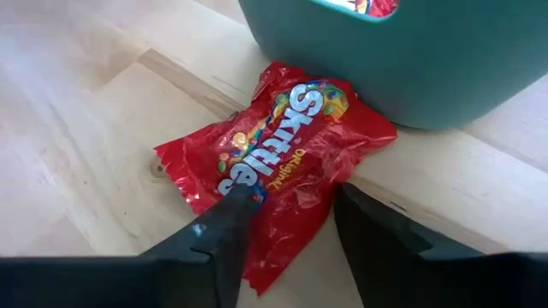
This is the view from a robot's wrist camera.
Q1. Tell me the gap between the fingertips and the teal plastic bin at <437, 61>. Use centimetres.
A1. 6.5 cm.

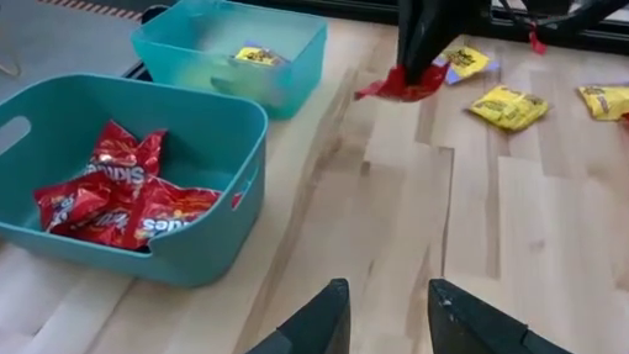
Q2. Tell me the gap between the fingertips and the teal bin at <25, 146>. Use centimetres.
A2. 35.1 cm.

